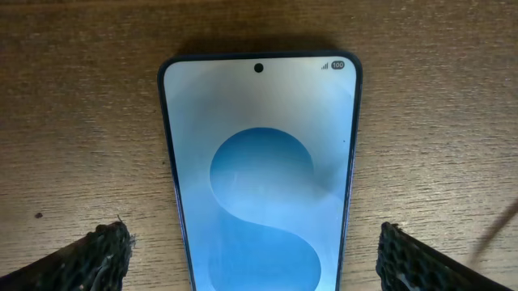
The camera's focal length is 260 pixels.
Prompt: The phone near <261, 108> — how much sideways and how much up or down to line up, in cm?
Response: Right: 0.2 centimetres, then up: 4.1 centimetres.

Prompt: Report the distance the phone near <261, 108> lies ahead of the fingertips along the gripper's heading. (Unit: cm)
Response: 2.7 centimetres.

